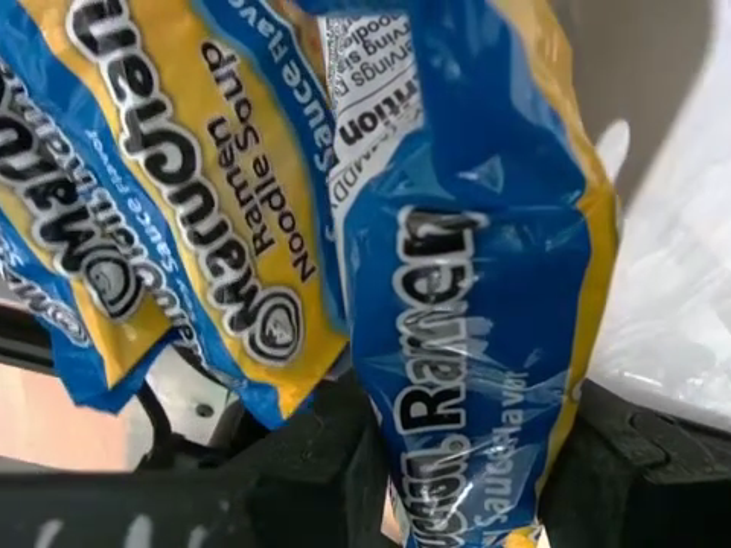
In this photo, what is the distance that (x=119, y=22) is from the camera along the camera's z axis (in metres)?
0.103

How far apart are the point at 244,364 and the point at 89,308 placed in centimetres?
4.0

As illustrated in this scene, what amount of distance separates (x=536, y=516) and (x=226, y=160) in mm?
100

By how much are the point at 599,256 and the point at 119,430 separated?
33.2cm

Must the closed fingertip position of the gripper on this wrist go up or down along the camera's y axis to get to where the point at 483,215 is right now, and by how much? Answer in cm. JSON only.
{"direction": "up", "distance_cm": 2.7}

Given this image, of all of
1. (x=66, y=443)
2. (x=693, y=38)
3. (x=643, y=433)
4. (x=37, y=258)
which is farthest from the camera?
(x=66, y=443)

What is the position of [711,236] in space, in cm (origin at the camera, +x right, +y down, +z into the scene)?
(15.2, -1.6, 20.1)

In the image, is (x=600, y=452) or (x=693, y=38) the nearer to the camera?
(x=600, y=452)

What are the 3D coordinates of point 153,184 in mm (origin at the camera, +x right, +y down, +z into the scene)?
(-46, -19, 112)

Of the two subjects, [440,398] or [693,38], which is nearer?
[440,398]

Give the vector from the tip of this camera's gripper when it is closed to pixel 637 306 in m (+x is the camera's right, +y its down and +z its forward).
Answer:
(0.109, -0.004, 0.116)

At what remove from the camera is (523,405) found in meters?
0.068

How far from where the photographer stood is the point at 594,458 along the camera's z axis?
0.215ft

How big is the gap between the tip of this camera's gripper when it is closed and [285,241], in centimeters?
5.5

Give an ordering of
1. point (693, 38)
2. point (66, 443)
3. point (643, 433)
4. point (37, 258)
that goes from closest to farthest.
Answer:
point (643, 433), point (37, 258), point (693, 38), point (66, 443)

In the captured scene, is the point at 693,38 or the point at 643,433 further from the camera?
the point at 693,38

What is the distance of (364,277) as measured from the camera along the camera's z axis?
0.063 metres

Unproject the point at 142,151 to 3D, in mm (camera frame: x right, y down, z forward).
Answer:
(-47, -26, 110)

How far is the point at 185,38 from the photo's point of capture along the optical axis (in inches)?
4.37

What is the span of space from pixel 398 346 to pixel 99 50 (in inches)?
3.37

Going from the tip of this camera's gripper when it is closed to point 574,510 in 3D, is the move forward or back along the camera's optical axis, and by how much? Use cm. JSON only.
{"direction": "back", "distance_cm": 3.5}

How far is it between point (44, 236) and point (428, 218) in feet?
0.334

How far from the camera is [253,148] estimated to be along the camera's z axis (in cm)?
12.3

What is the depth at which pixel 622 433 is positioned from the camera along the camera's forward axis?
0.202ft

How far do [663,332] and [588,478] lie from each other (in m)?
0.199

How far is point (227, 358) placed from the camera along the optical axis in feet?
0.428

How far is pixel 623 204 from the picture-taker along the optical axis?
0.199m
